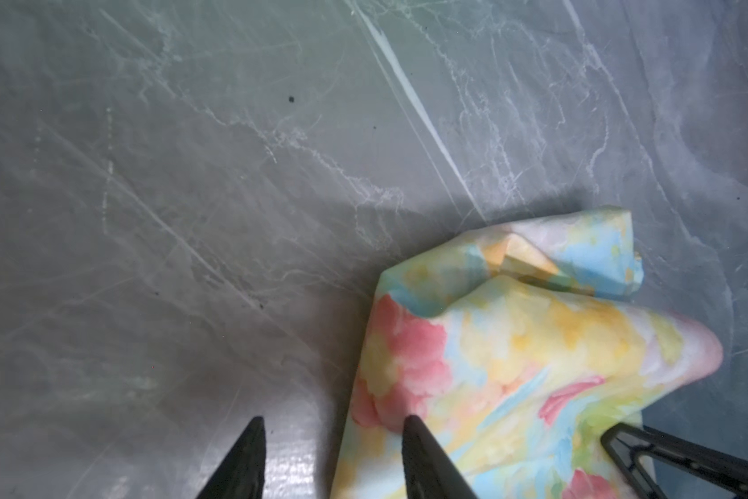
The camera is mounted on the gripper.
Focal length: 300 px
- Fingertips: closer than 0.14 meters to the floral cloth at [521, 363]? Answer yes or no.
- Yes.
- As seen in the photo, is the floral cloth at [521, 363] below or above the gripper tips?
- Above.
